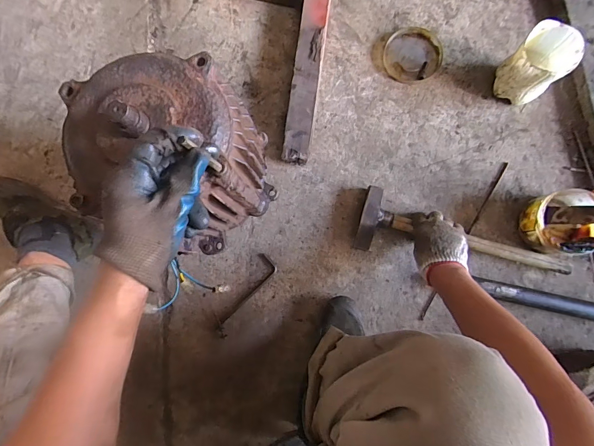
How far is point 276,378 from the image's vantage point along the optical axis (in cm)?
65.2

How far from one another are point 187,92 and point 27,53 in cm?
62.3

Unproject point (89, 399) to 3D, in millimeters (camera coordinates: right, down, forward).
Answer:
(-167, 142, 280)

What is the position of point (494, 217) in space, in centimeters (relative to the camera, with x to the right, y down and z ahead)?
(38.1, -1.2, 65.7)

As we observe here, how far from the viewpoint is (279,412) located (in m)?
0.645

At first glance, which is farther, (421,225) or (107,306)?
(421,225)

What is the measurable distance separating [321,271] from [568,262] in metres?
0.455

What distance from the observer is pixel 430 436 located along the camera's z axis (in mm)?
219

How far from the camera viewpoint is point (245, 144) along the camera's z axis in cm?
41.9

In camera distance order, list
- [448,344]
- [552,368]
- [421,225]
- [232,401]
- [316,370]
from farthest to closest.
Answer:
[232,401]
[421,225]
[316,370]
[552,368]
[448,344]

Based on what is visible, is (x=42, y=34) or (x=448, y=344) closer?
(x=448, y=344)

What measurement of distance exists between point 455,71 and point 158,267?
689 mm

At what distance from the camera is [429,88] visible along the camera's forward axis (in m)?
0.696

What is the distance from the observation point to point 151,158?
0.299 meters

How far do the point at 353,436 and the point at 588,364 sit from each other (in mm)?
537

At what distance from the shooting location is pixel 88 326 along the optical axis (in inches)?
10.92

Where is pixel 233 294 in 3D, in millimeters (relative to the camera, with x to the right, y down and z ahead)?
(-121, 138, 666)

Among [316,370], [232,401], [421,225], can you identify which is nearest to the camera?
[316,370]

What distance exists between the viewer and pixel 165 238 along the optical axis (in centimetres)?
29.5

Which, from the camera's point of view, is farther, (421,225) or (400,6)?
(400,6)

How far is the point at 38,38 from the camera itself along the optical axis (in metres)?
0.743

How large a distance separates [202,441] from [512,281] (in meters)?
0.662

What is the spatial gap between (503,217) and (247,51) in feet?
2.017
